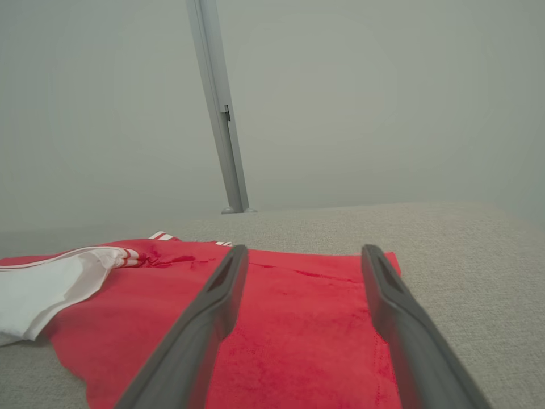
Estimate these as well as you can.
Measured from the camera, the red cloth near (299,318) is 0.211 m away.
The spot at (49,377) lies at roughly 0.199 m from the camera.
Of the spot at (114,387) and the spot at (306,147), nearest the camera position is the spot at (114,387).
The nearer to the camera, of the spot at (109,294) and the spot at (494,138), is the spot at (109,294).
